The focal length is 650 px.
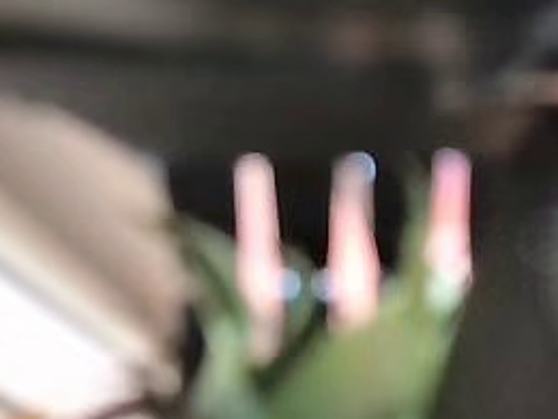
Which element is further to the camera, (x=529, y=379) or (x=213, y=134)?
(x=213, y=134)

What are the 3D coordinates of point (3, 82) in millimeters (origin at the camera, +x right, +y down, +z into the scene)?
(-24, -10, 64)

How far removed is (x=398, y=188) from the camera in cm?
9.3

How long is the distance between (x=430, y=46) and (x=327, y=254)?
0.145ft

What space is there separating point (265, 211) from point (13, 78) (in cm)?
3.7

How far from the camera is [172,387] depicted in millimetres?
88

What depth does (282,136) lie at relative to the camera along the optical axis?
2.57 inches

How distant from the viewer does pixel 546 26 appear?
5.1cm

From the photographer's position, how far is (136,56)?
0.058 metres

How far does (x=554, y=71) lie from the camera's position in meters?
0.054

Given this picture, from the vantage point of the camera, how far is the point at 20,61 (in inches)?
2.40

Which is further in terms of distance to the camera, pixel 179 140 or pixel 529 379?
pixel 179 140

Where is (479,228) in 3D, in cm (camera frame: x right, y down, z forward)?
(1.7, 0.2, 5.4)

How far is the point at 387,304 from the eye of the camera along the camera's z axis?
0.080 meters

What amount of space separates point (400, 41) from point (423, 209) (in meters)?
0.041
